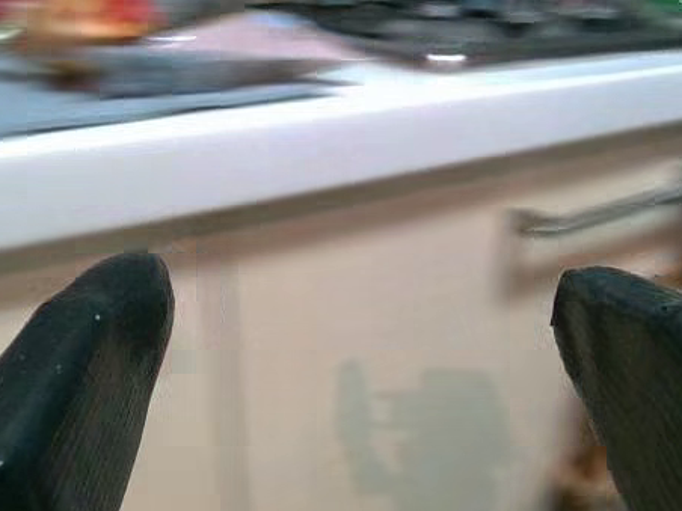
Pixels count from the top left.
What distance separates pixel (622, 285) from pixel (296, 330)? Give it in centimeters. Just the number.
29.0

Along the viewing direction, how far away is pixel (638, 471)? Give it in centimeters. Just the number.
8.4

Is it pixel (15, 244) or pixel (622, 285) that's closer to the camera?
pixel (622, 285)

Pixel (64, 168) vs pixel (296, 330): is the first one farther from the camera?
No

Distance of pixel (193, 235) from the lens? Give it in centimeters. Just the number.
30.3

Depth of pixel (507, 104) from the viewer? Give it in centimeters. Just the number.
35.9

